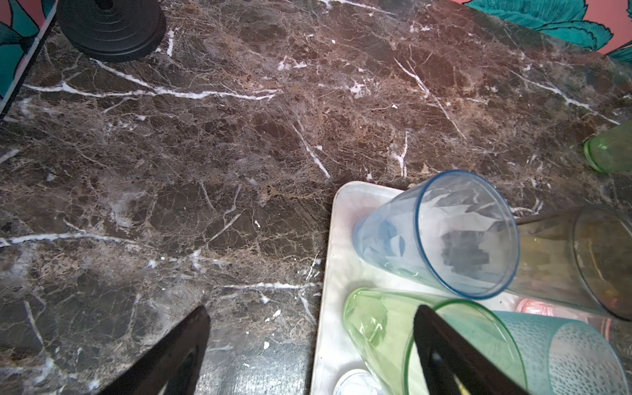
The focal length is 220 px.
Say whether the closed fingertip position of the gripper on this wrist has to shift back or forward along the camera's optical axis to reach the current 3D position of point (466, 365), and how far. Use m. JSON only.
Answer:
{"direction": "back", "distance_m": 0.031}

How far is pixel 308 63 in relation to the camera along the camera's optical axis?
1.084 ft

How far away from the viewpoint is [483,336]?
151 mm

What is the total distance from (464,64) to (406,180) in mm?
251

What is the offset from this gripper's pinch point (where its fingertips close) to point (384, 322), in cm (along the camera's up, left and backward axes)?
(-4.1, -5.6, -7.0)

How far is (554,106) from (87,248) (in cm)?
73.9

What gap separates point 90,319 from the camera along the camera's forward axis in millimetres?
214

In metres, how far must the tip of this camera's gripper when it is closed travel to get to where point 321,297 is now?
0.18

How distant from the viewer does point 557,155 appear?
0.39 meters

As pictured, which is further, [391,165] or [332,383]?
[391,165]

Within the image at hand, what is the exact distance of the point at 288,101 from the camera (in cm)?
31.0

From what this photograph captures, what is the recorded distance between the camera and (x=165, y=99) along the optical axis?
0.28 meters

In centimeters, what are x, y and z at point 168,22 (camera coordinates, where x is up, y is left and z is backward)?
(21.5, 19.4, -30.1)

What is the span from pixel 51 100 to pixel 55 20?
10.6 cm

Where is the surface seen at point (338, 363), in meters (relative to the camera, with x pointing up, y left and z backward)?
(-0.177, -0.031, -0.244)

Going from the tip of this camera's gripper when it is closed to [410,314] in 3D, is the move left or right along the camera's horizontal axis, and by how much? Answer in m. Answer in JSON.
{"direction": "right", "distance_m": 0.066}

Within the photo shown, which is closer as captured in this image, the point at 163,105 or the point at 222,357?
the point at 222,357

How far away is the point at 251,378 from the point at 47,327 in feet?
0.64

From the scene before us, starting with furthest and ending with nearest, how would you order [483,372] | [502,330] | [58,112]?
[58,112]
[502,330]
[483,372]

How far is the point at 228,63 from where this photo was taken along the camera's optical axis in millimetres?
305

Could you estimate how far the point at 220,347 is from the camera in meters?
0.23

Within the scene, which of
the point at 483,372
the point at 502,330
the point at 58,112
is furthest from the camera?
the point at 58,112

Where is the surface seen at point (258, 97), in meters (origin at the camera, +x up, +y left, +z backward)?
(0.119, 0.070, -0.302)

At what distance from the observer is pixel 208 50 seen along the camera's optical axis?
0.996 feet

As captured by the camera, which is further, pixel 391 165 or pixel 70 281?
pixel 391 165

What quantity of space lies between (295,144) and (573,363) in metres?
0.31

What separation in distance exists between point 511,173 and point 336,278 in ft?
1.09
